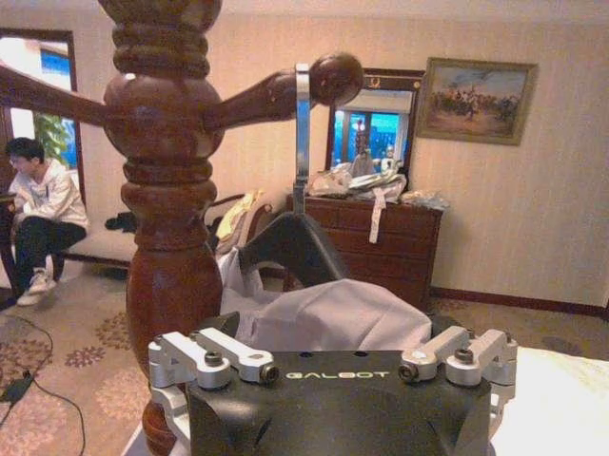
Is the surface at (293, 24) less than 4 metres from the camera? yes
depth check: the surface at (16, 267) vs the dark wooden pole at (172, 238), which is farther the surface at (16, 267)
Report the depth difference of the surface at (11, 121) with respect to the surface at (432, 214). [metres] approximately 1.03 metres
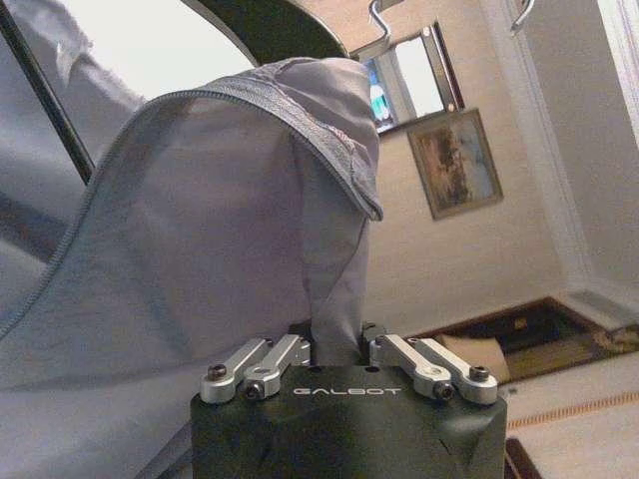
Is the surface at (591, 400) less than 0.8 metres from the camera? no
depth check: the surface at (424, 72) vs the surface at (566, 71), which is farther the surface at (424, 72)
